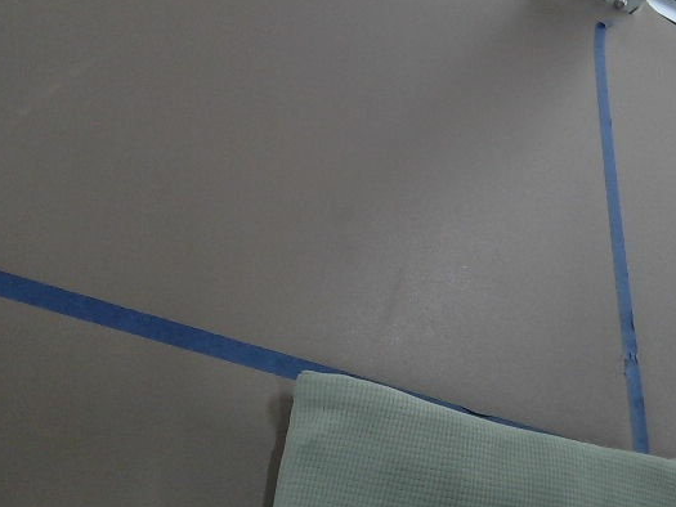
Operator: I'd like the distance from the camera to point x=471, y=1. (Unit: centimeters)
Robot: roughly 43.5 centimeters
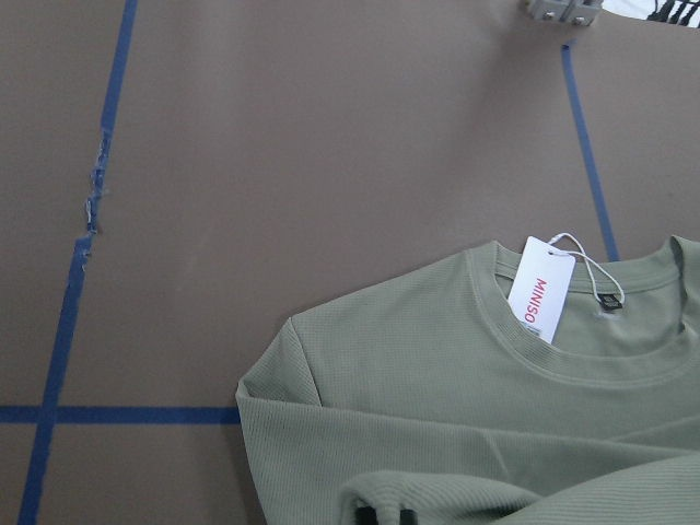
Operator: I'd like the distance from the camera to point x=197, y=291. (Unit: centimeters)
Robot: roughly 34.2 centimeters
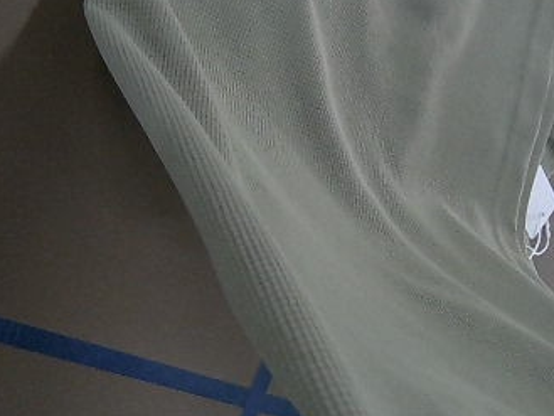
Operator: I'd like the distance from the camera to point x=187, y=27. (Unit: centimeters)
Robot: roughly 37.7 centimeters
